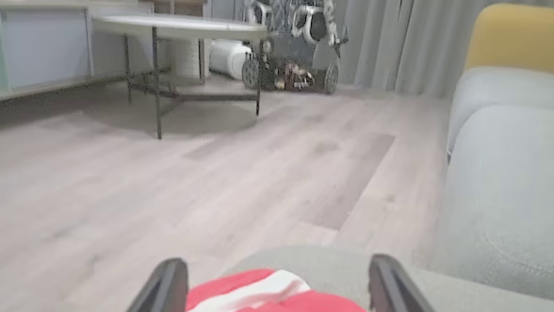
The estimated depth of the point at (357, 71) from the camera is 150 in.
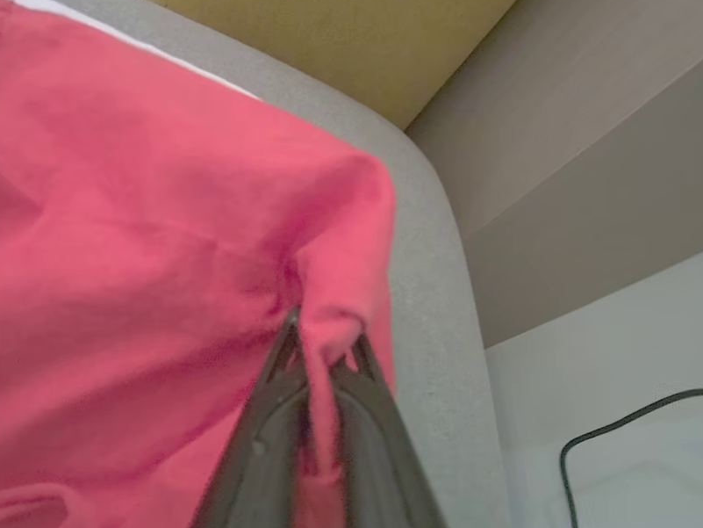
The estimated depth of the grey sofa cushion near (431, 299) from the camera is 12 in.
